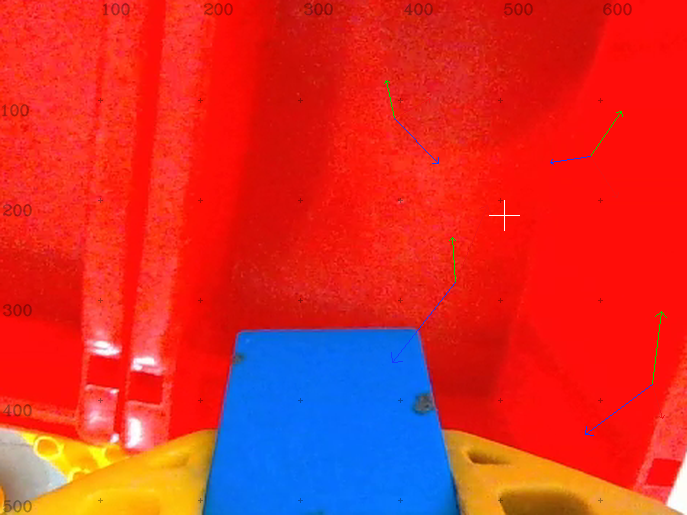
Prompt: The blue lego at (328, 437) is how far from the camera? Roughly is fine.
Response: roughly 0.08 metres

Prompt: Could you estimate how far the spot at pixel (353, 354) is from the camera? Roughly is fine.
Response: roughly 0.09 metres

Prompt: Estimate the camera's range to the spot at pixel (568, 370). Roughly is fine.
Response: roughly 0.16 metres

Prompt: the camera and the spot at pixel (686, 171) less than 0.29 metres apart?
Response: yes

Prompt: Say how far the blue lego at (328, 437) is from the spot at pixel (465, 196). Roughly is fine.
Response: roughly 0.12 metres

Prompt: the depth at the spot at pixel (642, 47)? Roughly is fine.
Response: roughly 0.15 metres

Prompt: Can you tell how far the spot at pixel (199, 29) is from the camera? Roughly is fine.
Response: roughly 0.09 metres

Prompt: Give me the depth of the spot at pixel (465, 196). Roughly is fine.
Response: roughly 0.18 metres

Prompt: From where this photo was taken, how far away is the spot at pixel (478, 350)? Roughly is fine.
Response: roughly 0.20 metres

